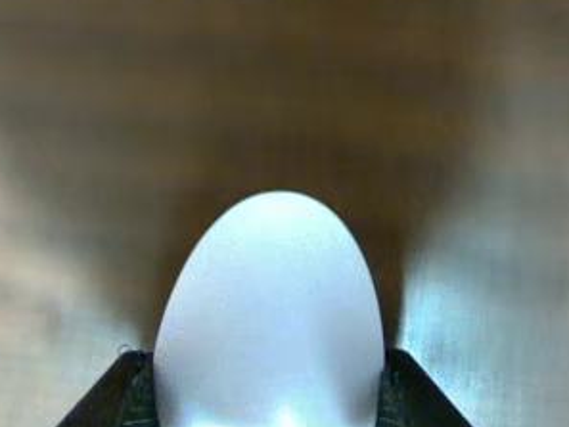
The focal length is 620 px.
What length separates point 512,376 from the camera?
0.104 meters

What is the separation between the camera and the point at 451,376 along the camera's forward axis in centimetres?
10.4

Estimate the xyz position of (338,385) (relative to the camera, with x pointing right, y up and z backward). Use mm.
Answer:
(7, -24, -89)

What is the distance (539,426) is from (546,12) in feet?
0.228

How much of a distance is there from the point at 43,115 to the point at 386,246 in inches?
2.03

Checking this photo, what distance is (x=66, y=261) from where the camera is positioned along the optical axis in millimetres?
94

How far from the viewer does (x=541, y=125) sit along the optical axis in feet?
0.270

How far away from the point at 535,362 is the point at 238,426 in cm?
4.8

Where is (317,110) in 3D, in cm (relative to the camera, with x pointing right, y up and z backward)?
(0.4, 1.4, -8.1)

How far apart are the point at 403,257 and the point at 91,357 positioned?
0.176ft

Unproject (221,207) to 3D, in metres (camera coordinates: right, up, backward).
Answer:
(-0.009, 0.001, -0.089)

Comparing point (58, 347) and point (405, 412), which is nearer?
point (405, 412)

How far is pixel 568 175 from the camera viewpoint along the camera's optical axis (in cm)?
8.6

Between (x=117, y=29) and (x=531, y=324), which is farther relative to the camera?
(x=531, y=324)

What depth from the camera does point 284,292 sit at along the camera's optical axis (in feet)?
0.277

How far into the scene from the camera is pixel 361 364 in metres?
0.088

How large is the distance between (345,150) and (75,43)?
38 millimetres

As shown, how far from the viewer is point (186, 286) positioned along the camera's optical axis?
86mm

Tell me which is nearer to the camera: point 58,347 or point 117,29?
point 117,29

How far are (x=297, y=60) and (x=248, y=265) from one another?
1.09 inches

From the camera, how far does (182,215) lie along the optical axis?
0.294ft
